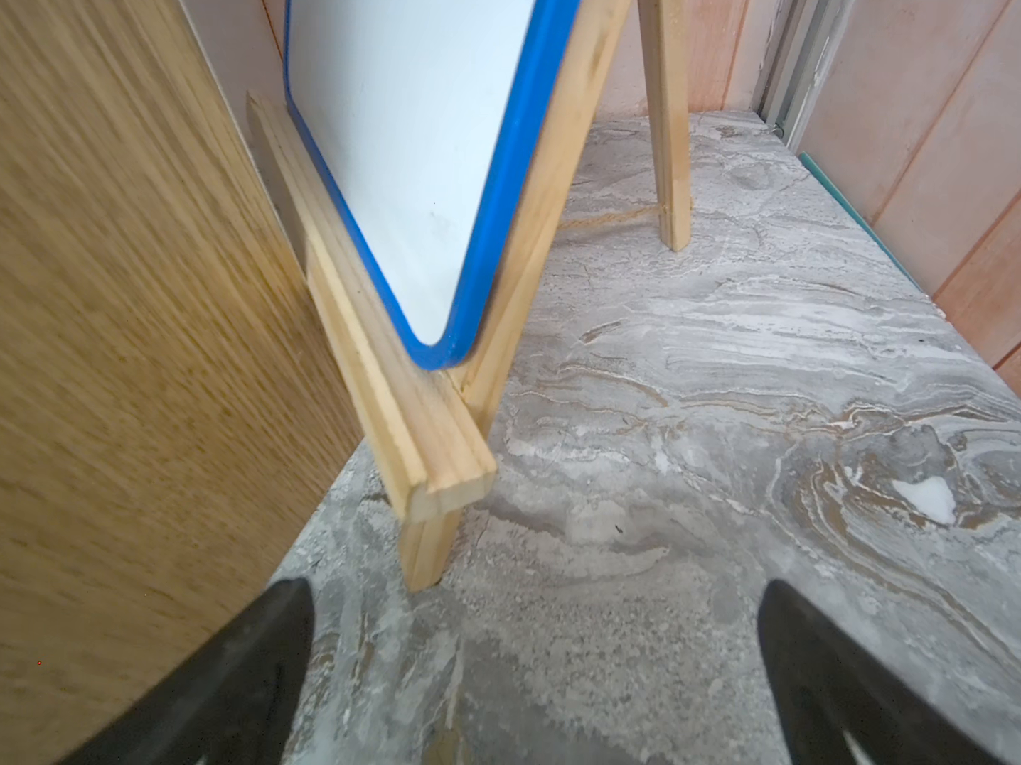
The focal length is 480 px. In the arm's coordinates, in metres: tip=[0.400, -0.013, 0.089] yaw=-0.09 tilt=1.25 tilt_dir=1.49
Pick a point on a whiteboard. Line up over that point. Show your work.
Whiteboard: pixel (412, 96)
Spot straight below the gripper: (548, 695)
Offset right in the image ≈ -0.030 m
Offset up in the image ≈ 0.093 m
Image right, in the arm's axes = (cos(yaw), sin(yaw)) = (cos(-0.09), sin(-0.09)) = (0.996, -0.090)
Image up, in the arm's axes = (-sin(yaw), cos(yaw)) = (0.090, 0.996)
Move = offset right · image right + offset up · image up = -0.030 · (0.996, -0.090) + 0.093 · (0.090, 0.996) = (-0.022, 0.095) m
Target = tip + move = (0.400, -0.013) + (-0.022, 0.095) = (0.378, 0.082) m
Length of the move = √((-0.022)² + 0.095²) = 0.098 m
Already lined up (within 0.02 m)? 0.098 ≥ 0.02, so no
